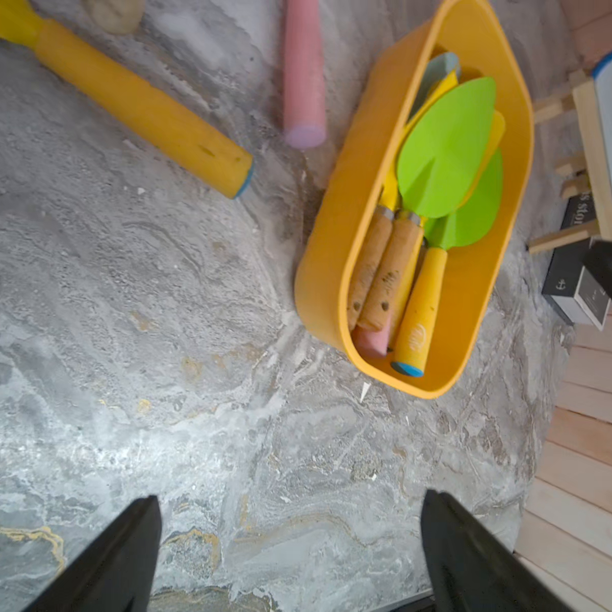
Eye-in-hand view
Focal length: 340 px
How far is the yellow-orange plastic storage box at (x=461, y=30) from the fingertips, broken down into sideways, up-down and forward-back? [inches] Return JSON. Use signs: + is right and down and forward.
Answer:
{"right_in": 4.6, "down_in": -5.7, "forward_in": 9.0}
